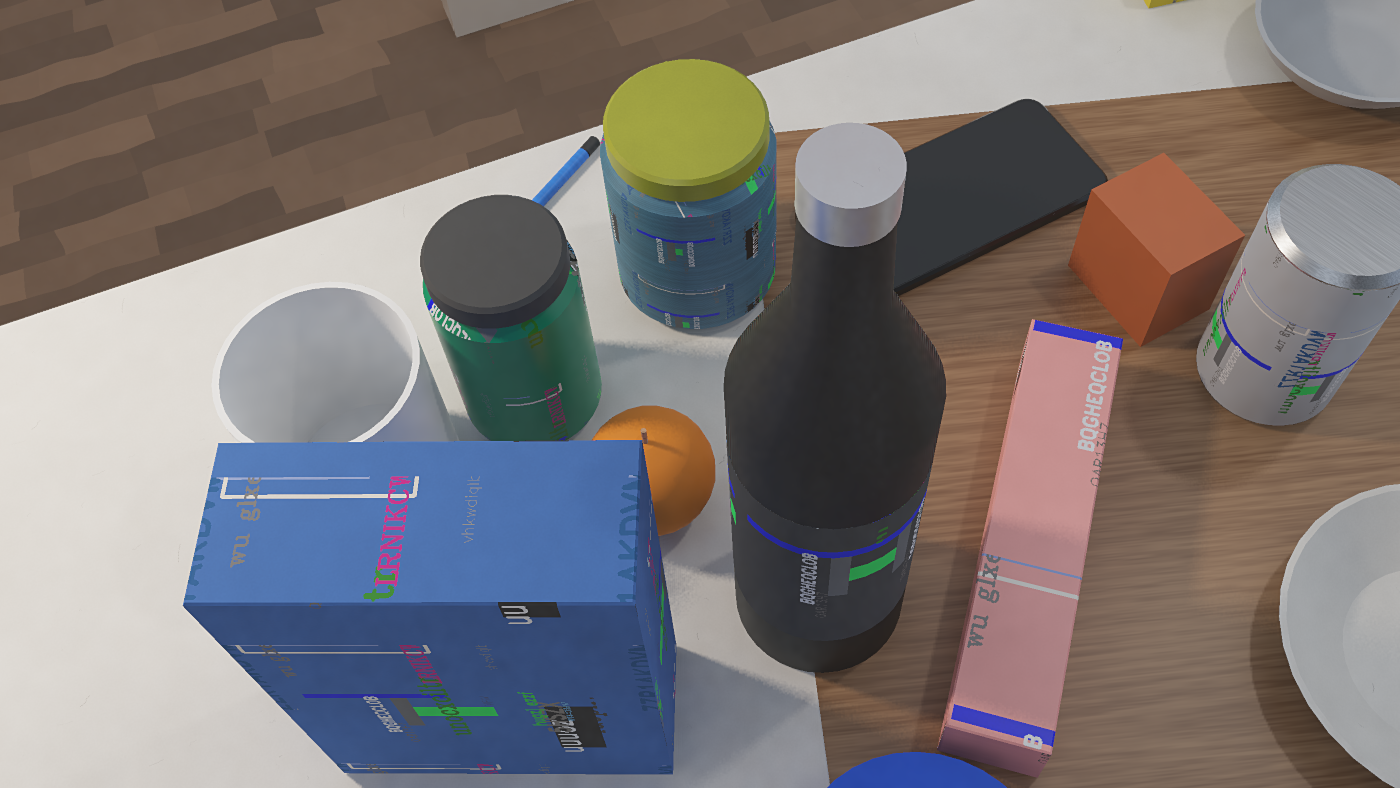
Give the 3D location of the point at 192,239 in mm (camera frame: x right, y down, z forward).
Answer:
(-703, -214, 1922)

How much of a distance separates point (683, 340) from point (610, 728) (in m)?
0.232

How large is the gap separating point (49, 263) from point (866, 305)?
5.847ft

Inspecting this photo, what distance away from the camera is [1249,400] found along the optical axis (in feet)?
2.140

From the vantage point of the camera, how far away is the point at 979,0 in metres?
0.821

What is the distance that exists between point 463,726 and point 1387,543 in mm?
414

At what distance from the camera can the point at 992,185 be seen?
0.739 m

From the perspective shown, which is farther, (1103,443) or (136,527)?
(136,527)

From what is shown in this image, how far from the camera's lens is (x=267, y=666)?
484mm

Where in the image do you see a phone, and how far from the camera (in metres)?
[987, 189], 0.738 metres

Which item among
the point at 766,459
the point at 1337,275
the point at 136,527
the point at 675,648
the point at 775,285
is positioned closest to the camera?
the point at 766,459

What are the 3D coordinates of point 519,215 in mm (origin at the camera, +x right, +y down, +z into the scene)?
(-78, -77, 599)

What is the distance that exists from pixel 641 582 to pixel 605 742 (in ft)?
0.431

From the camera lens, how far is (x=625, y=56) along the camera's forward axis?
2.062m

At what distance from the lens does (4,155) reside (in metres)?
2.017

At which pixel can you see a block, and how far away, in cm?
[1153, 248], 64.8 cm

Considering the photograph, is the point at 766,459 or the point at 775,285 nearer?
the point at 766,459

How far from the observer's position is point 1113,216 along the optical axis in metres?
0.661

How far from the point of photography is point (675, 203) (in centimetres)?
62.4
